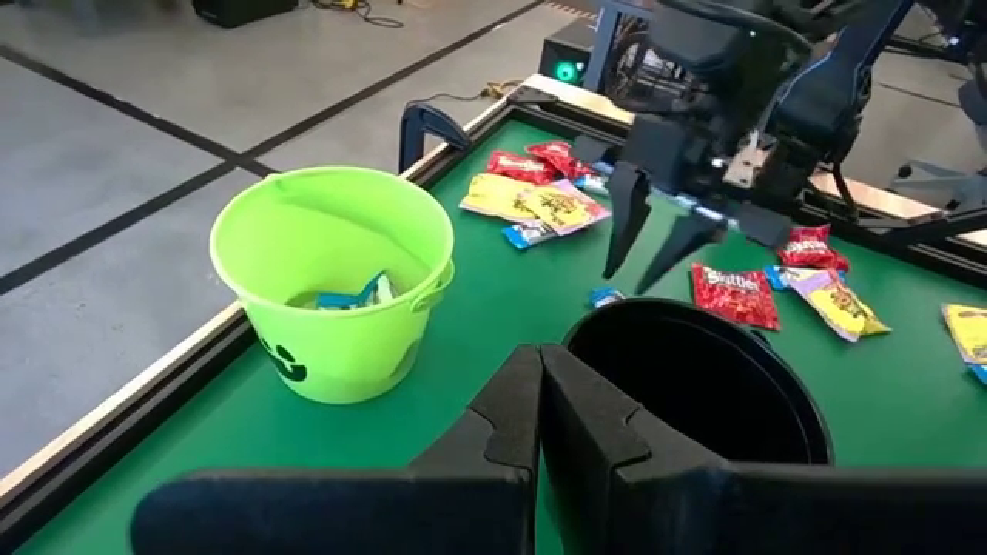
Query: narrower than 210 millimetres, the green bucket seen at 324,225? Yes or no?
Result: yes
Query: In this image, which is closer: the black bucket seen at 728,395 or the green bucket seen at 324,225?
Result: the black bucket
